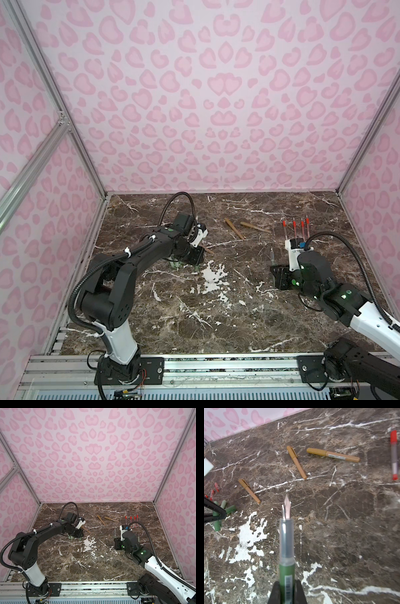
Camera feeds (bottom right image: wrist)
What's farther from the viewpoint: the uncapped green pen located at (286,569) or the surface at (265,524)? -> the surface at (265,524)
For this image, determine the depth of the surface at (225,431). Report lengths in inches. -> roughly 24 inches
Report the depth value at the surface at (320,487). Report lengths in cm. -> roughly 30 centimetres
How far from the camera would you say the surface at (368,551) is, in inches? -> roughly 9 inches
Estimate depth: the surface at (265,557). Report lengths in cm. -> roughly 27 centimetres
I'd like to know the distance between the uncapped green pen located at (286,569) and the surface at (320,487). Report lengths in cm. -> roughly 24 centimetres
